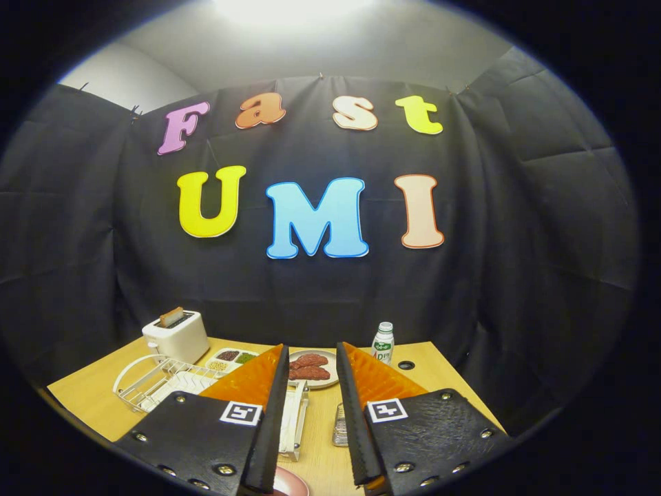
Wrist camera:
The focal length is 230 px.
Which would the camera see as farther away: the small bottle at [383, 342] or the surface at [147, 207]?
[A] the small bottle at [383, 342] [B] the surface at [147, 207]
B
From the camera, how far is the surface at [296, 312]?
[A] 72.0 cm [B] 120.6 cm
A
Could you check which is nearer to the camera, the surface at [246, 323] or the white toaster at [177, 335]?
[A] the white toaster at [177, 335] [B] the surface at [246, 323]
A
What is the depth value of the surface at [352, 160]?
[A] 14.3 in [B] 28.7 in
B
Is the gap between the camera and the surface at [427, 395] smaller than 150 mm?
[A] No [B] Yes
B
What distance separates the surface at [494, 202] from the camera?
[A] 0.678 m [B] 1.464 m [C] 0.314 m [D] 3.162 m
A
